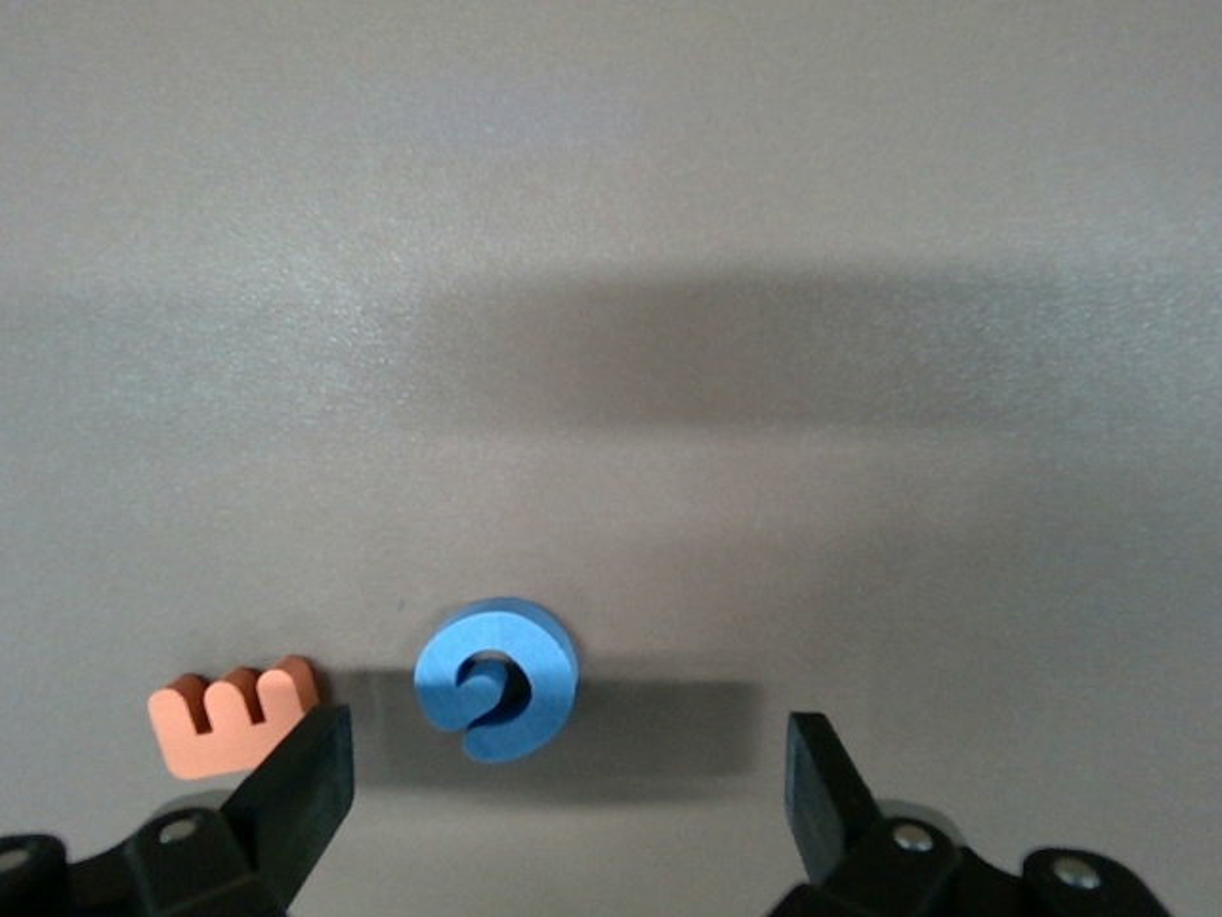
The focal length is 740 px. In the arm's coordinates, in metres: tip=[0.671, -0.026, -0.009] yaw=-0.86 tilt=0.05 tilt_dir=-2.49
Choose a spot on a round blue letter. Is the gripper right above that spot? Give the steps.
Round blue letter: at (499, 681)
Where the gripper would land: (570, 746)
Error right in the image ≈ -0.014 m
Error up in the image ≈ 0.020 m
Image right, in the arm's axes = (cos(yaw), sin(yaw)) = (cos(-0.86), sin(-0.86)) = (0.652, -0.758)
Image up, in the arm's axes = (-sin(yaw), cos(yaw)) = (0.758, 0.652)
Move = error right × image right + error up × image up = -0.014 × (0.652, -0.758) + 0.020 × (0.758, 0.652) = (0.006, 0.024) m
New position = tip + move = (0.671, -0.026) + (0.006, 0.024) = (0.677, -0.002) m
Distance to move = √(0.006² + 0.024²) = 0.025 m
Lined up (within 0.02 m)? 0.025 ≥ 0.02, so no
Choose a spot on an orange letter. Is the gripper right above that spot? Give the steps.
Orange letter: at (233, 713)
Where the gripper would land: (570, 746)
Error right in the image ≈ -0.069 m
Error up in the image ≈ 0.015 m
Image right, in the arm's axes = (cos(yaw), sin(yaw)) = (cos(-0.86), sin(-0.86)) = (0.652, -0.758)
Image up, in the arm's axes = (-sin(yaw), cos(yaw)) = (0.758, 0.652)
Move = error right × image right + error up × image up = -0.069 × (0.652, -0.758) + 0.015 × (0.758, 0.652) = (-0.034, 0.062) m
New position = tip + move = (0.671, -0.026) + (-0.034, 0.062) = (0.637, 0.036) m
Distance to move = √((-0.034)² + 0.062²) = 0.071 m
Lined up (within 0.02 m)? 0.071 ≥ 0.02, so no
